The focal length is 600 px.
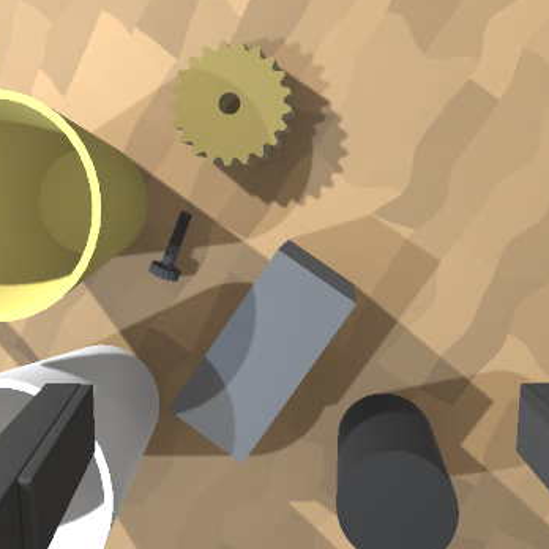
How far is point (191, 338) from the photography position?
0.289 meters

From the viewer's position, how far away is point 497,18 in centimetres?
25.3

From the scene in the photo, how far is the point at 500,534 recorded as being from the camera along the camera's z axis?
285 mm

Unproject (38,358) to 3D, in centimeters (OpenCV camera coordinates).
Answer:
(-11.7, 4.2, 29.9)

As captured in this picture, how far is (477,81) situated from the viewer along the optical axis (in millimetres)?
258

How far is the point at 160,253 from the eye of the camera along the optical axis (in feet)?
0.934

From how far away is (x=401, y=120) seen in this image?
0.865ft

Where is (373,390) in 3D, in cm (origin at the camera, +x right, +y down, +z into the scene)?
(4.5, 5.2, 28.2)

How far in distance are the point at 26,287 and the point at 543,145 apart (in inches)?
8.73

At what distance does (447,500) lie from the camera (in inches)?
8.76

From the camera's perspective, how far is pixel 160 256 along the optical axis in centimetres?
28.5
